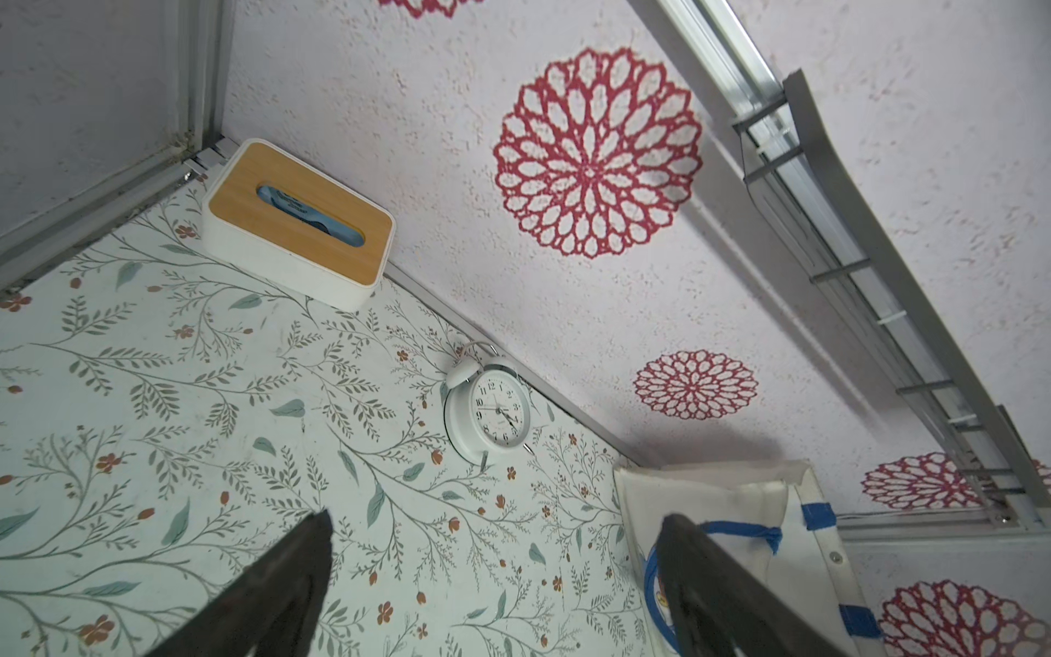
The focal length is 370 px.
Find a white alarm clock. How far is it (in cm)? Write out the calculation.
Pixel: (487, 402)
Edges: (444, 411), (529, 408)
Apparent span = √((529 − 444)² + (411 − 408)²) = 85 px
Physical span ≈ 11.7 cm
Depth = focal length × physical span / apparent span = 370 × 11.7 / 85 = 50.9 cm
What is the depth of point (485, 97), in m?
0.352
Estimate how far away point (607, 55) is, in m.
0.308
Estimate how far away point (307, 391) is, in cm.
39.5
